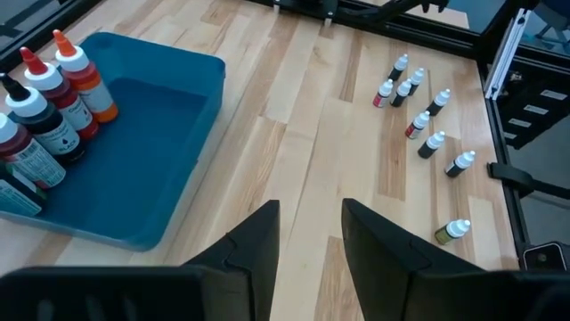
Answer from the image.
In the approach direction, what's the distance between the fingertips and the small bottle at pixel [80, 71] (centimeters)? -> 23.4 cm
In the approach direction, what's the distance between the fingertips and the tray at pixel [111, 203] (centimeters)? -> 19.1 cm
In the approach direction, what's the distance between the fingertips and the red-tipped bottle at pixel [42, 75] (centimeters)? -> 20.2 cm
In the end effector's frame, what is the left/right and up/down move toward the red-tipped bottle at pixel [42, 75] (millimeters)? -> 257 mm to the left / 40 mm up
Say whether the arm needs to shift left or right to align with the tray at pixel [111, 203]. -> Left
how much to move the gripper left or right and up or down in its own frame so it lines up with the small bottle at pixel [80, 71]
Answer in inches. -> 9.4 in to the left / 1.7 in up
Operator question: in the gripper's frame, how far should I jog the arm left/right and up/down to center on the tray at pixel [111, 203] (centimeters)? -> 20.9 cm to the left / 9.8 cm down
